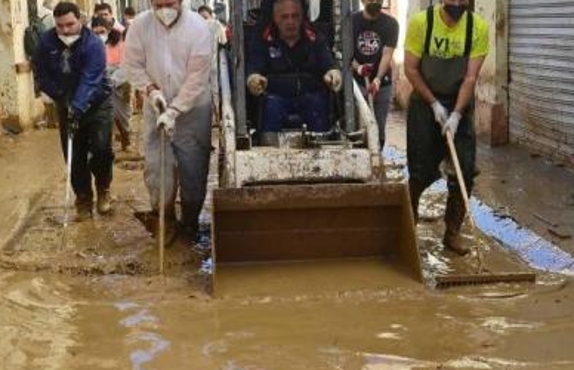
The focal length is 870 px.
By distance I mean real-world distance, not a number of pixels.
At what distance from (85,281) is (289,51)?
2265 millimetres

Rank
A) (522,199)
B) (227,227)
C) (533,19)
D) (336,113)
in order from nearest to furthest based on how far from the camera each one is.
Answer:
(227,227) → (336,113) → (522,199) → (533,19)

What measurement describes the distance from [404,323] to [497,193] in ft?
12.0

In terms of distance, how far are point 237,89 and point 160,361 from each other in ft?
8.28

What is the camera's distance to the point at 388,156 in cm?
1016

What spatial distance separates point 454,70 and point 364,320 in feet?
6.87

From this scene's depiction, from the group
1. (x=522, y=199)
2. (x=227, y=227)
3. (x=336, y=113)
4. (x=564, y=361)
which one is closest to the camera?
(x=564, y=361)

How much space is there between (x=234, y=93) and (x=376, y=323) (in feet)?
7.59

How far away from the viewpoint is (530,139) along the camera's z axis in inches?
390

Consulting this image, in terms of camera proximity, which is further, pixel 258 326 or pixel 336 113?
pixel 336 113

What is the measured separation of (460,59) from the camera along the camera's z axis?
5.89 meters

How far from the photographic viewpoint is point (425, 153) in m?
6.13

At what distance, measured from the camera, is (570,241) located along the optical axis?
6196 mm

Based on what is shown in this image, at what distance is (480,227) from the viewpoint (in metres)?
6.79

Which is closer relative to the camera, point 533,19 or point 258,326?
point 258,326

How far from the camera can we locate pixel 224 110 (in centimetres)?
608

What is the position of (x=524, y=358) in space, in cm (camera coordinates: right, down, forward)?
(112, 82, 411)

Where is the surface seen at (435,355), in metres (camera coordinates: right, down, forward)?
(0.71, 0.82, 4.17)

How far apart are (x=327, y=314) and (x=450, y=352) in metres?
0.78

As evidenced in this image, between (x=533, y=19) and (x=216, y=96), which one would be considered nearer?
(x=216, y=96)

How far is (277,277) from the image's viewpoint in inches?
208

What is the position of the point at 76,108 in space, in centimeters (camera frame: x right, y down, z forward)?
(-164, -60, 688)

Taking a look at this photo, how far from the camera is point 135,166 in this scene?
9.69 m
